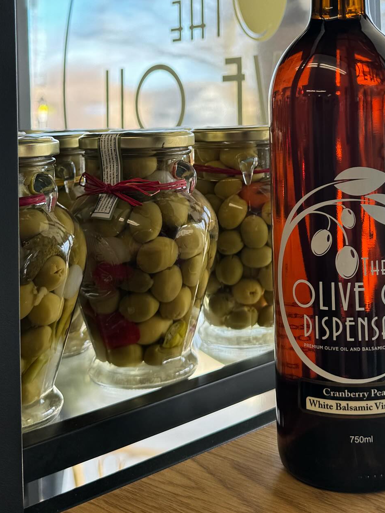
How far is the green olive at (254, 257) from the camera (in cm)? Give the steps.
Edge pixels: (240, 257), (271, 257)
Physical span ~ 2.4 cm
Span in the image = 271 - 240 = 31 px
Focal length ~ 690 px
Depth = focal length * physical span / span in the image = 690 * 2.4 / 31 = 53.4 cm
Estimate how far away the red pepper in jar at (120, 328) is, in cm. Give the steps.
Edge pixels: (98, 330), (139, 330)
Physical span ~ 2.6 cm
Span in the image = 139 - 98 = 41 px
Depth = focal length * physical span / span in the image = 690 * 2.6 / 41 = 43.8 cm
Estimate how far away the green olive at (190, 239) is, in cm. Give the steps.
Edge pixels: (188, 224), (188, 259)
Physical span ~ 2.3 cm
Span in the image = 259 - 224 = 35 px
Depth = focal length * physical span / span in the image = 690 * 2.3 / 35 = 45.3 cm
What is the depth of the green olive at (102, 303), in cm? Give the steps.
Edge pixels: (89, 301), (119, 301)
Physical span ~ 1.9 cm
Span in the image = 119 - 89 = 30 px
Depth = focal length * physical span / span in the image = 690 * 1.9 / 30 = 43.7 cm
